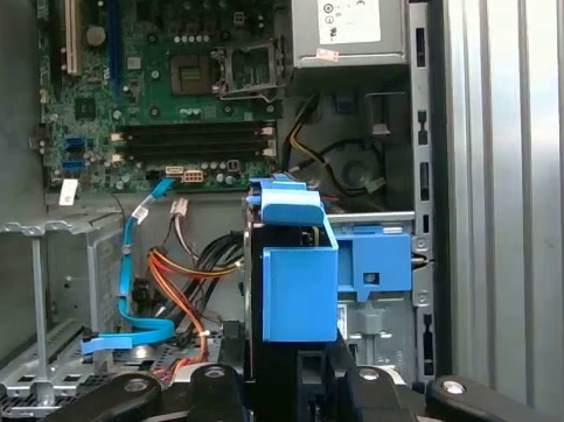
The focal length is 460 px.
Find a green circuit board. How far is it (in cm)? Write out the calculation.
Location: (136, 113)
Endpoints: (41, 75), (271, 71)
Span in the image = sqrt((271 - 41)^2 + (75 - 71)^2) = 230 px
Actual span ≈ 23.5 cm
Depth = focal length * actual span / span in the image = 460 * 23.5 / 230 = 47.0 cm
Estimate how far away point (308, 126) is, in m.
0.47
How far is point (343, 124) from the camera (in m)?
0.47
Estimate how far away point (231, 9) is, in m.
0.46
